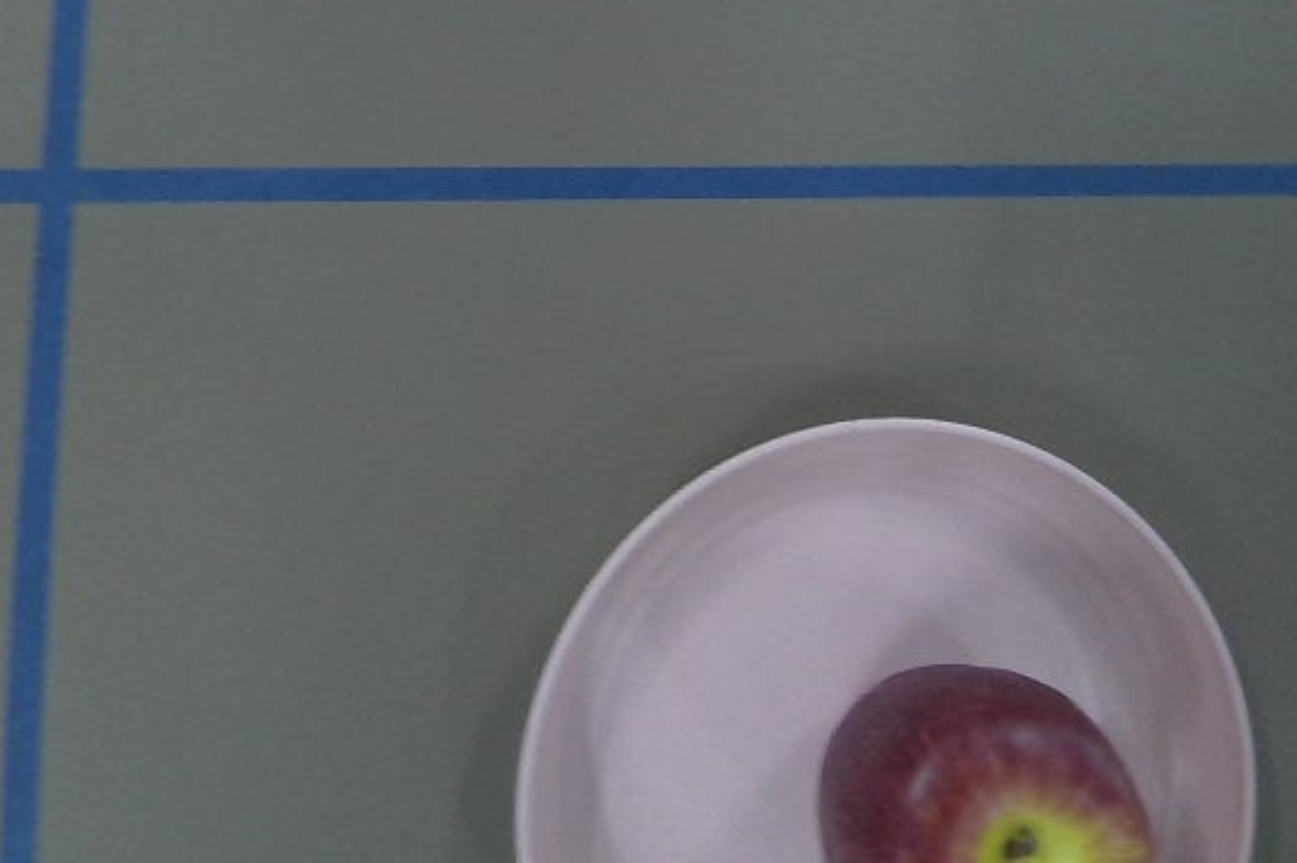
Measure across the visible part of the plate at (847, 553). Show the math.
Actual span ≈ 18.3 cm
Opposite edges: (556, 641), (1223, 641)
Apparent span = 1223 - 556 = 667 px
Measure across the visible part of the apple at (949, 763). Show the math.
Actual span ≈ 7.3 cm
Opposite edges: (823, 763), (1121, 763)
Apparent span = 1121 - 823 = 298 px
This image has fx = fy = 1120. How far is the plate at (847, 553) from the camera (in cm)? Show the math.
Distance = focal length · actual span / apparent span = 1120 · 18.3 / 667 = 30.7 cm
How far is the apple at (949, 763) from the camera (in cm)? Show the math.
Distance = focal length · actual span / apparent span = 1120 · 7.3 / 298 = 27.4 cm
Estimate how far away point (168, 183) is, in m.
0.329
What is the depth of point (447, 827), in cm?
31.7
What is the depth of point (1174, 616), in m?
0.317
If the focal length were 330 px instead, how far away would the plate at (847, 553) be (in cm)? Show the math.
Distance = focal length · actual span / apparent span = 330 · 18.3 / 667 = 9.1 cm
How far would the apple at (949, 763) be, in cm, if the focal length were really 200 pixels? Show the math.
Distance = focal length · actual span / apparent span = 200 · 7.3 / 298 = 4.9 cm
